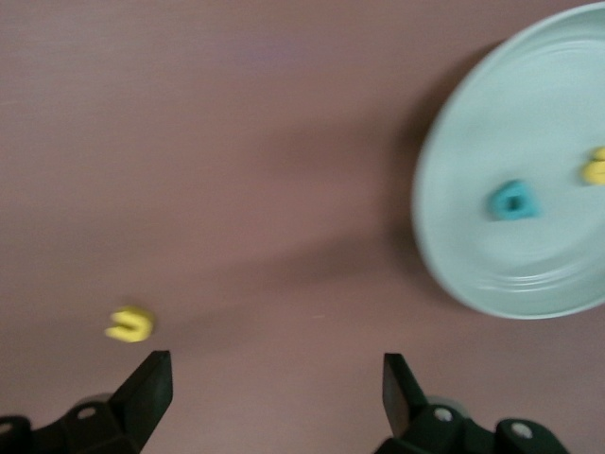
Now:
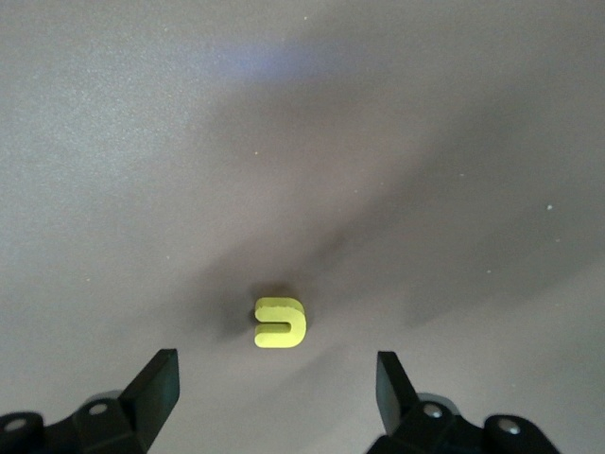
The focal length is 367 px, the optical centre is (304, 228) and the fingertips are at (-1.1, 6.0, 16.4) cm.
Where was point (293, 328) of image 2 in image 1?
[139, 331]
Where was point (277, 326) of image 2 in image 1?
[127, 327]
